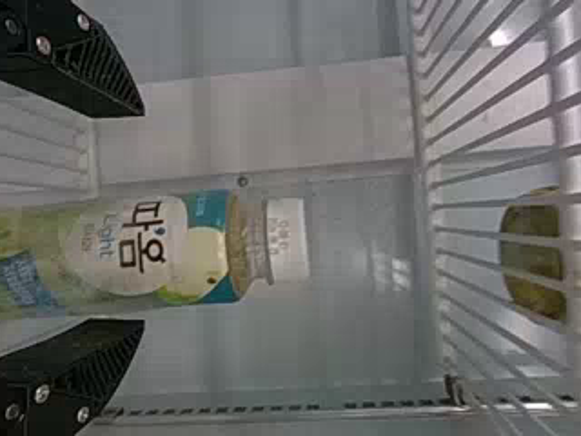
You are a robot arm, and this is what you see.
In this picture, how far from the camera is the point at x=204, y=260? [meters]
0.168 m
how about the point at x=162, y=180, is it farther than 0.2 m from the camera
Yes
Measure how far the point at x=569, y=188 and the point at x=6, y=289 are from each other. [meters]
0.235 m
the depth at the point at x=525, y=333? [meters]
0.334 m
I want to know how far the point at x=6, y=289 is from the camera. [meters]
0.172 m
